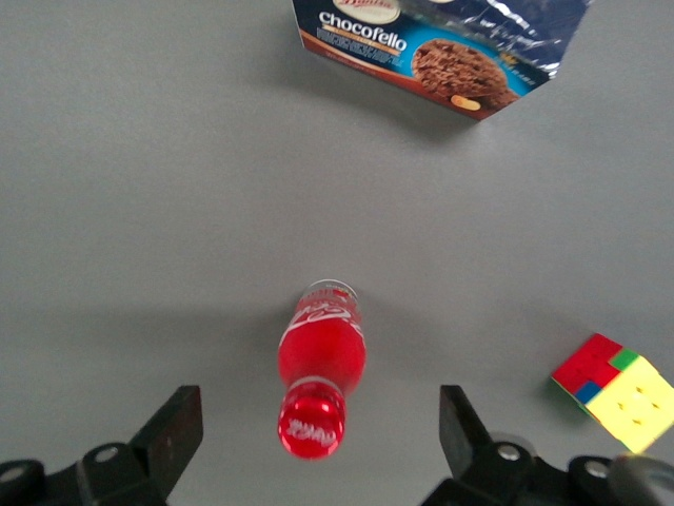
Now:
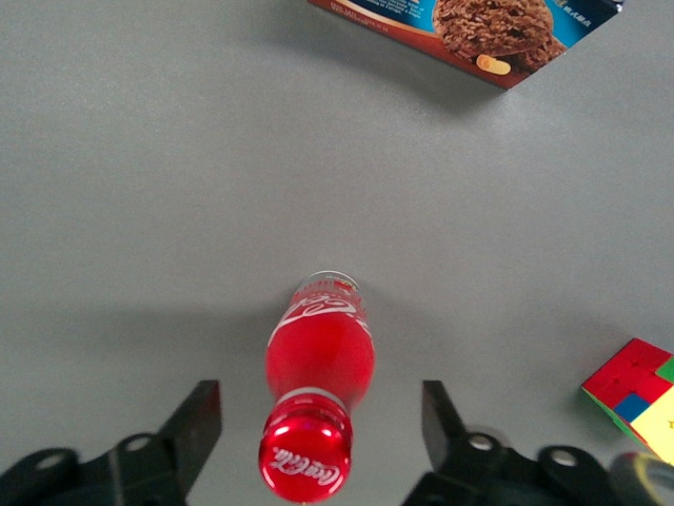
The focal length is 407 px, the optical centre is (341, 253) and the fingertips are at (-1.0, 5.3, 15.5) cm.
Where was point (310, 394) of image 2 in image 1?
[314, 382]
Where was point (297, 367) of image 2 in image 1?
[303, 361]
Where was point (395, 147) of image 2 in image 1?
[384, 171]
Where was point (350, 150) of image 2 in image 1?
[345, 174]
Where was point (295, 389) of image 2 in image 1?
[302, 378]
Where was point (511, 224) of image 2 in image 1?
[486, 236]
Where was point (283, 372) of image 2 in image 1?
[293, 365]
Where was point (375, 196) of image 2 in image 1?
[368, 214]
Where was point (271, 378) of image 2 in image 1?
[283, 370]
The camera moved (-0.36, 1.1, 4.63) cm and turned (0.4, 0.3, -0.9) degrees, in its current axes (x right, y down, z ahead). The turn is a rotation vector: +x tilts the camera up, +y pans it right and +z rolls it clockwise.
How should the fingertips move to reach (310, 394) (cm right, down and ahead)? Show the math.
Match in image 1: (314, 382)
Lens distortion: small, but the parallax is too slight for a reliable depth
Depth by eye ≈ 13.7 cm
Right of the camera = (x − centre x) × depth ÷ focal length = (310 − 341) × 13.7 ÷ 407 = -1.0 cm
Down from the camera = (y − centre y) × depth ÷ focal length = (394 − 253) × 13.7 ÷ 407 = 4.7 cm
From the fingertips = (right, down, depth) − fingertips = (-1.0, 4.7, 13.7) − (-1.0, 5.3, 15.5) = (0.0, -0.6, -1.8) cm
Between the fingers? yes
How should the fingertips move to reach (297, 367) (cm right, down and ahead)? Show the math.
Match in image 1: (303, 361)
Lens distortion: small
Corrected for the turn = (303, 361) rotated by (-0.4, -0.3, 0.9) degrees = (299, 363)
Shift in y = 363 − 367 = -4 px, too small to triangulate
Depth by eye ≈ 16.3 cm
Right of the camera = (x − centre x) × depth ÷ focal length = (297 − 341) × 16.3 ÷ 407 = -1.8 cm
Down from the camera = (y − centre y) × depth ÷ focal length = (367 − 253) × 16.3 ÷ 407 = 4.6 cm
From the fingertips = (right, down, depth) − fingertips = (-1.8, 4.6, 16.3) − (-1.0, 5.3, 15.5) = (-0.8, -0.7, 0.8) cm
Between the fingers? maybe
